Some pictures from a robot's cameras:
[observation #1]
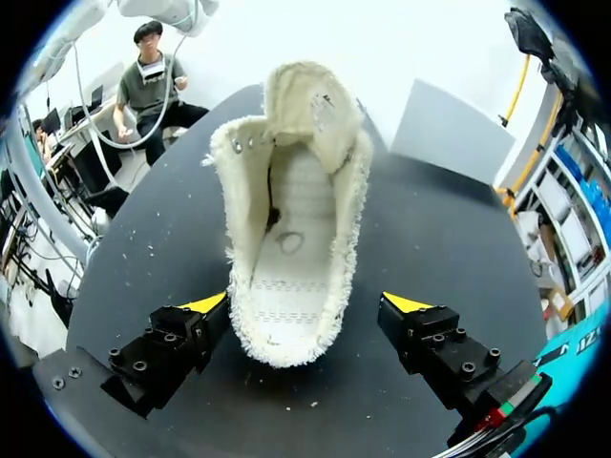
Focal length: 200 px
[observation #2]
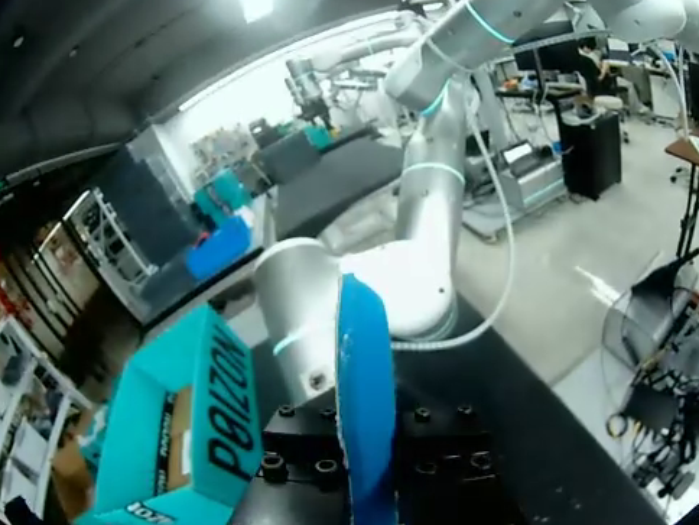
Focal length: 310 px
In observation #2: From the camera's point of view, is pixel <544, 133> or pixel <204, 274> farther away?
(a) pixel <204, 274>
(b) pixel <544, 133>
(b)
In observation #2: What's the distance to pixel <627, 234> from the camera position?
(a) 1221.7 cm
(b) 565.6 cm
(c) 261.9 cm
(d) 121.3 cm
(d)
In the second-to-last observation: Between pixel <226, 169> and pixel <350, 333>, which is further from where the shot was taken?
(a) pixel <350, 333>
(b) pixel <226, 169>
(a)
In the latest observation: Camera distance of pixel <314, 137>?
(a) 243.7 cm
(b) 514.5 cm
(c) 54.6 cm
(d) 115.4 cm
(a)
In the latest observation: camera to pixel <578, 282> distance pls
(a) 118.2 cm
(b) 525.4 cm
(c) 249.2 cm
(a)
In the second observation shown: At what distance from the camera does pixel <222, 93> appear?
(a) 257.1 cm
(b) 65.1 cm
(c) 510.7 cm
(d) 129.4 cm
(c)
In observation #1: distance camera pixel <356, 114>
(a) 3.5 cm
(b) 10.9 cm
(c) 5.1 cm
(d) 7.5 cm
(b)
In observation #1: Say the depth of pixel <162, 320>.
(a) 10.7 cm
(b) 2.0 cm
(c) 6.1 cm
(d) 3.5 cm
(c)
